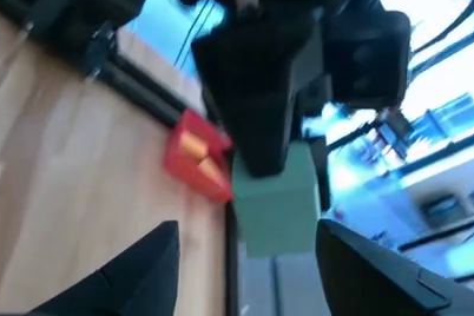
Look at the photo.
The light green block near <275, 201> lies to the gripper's right.
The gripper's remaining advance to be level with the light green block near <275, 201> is 35 mm.
